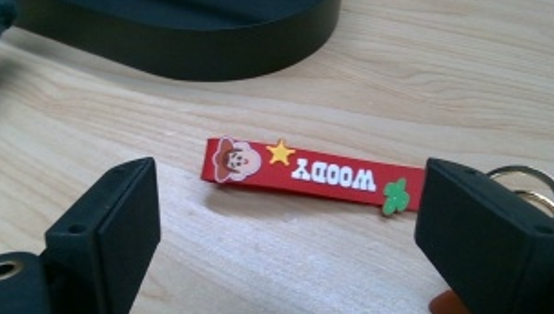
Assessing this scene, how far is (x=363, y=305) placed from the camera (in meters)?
0.131

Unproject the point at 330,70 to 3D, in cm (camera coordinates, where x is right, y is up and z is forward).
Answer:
(2.8, 4.6, 21.3)

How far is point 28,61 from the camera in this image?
8.21 inches

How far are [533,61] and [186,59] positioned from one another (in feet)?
0.613

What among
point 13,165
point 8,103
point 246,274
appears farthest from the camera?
point 8,103

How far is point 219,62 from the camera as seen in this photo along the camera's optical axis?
194 mm

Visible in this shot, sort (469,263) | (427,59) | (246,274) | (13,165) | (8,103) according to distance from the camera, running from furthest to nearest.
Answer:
(427,59) > (8,103) > (13,165) > (246,274) > (469,263)

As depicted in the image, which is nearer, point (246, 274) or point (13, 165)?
point (246, 274)

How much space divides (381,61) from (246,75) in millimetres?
75

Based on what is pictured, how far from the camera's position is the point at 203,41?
0.184m

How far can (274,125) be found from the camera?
0.604 feet

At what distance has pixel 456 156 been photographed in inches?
6.96

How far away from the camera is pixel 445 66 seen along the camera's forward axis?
21.9 centimetres

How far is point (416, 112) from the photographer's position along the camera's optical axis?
194 mm

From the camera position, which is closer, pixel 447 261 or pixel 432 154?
pixel 447 261

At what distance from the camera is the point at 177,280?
13.4 cm

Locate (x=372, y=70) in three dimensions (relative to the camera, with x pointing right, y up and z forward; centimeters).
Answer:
(5.0, 4.6, 21.4)

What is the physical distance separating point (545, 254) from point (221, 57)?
157 millimetres

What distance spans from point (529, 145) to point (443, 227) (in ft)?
0.400

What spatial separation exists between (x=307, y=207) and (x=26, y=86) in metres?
0.155

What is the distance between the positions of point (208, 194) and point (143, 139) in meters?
0.043

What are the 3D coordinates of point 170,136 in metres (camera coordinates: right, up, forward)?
(-0.048, 0.009, 0.178)

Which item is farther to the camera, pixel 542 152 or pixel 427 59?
pixel 427 59
